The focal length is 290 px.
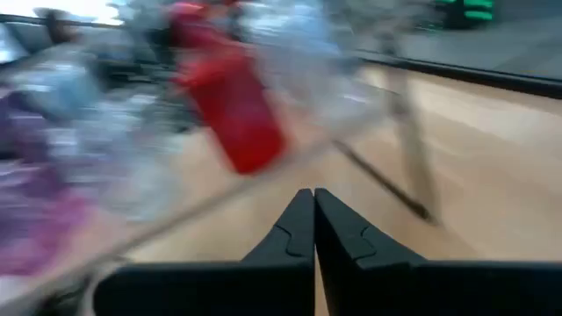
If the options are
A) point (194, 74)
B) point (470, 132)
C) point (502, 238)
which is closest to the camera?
point (194, 74)

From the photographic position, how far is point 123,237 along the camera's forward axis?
0.237 m

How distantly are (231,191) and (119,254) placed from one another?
105mm

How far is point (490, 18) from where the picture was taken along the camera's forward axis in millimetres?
3048

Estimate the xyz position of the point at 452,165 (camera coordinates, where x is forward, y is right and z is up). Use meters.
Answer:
(0.368, 0.221, -0.008)

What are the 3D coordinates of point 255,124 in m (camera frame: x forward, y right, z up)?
(0.225, -0.020, 0.027)

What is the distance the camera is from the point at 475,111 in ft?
1.476

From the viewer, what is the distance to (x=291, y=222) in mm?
79

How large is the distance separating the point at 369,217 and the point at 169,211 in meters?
0.227

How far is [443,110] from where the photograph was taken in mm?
484

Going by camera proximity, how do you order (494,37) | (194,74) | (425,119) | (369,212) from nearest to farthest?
(194,74), (369,212), (425,119), (494,37)

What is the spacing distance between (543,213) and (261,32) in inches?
12.38

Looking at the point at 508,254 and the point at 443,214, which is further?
the point at 443,214

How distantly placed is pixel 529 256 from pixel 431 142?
0.210 metres

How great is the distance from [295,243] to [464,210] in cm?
30.8

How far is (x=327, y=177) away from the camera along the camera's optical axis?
17.54 inches

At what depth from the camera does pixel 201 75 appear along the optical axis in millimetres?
200

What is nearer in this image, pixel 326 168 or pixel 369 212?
pixel 369 212

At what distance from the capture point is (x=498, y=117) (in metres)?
0.417

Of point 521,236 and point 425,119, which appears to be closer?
point 521,236

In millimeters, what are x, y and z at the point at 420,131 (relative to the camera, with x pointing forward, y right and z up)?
(457, 222, 44)

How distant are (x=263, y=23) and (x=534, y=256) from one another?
0.308 m

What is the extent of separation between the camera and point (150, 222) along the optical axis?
240 mm
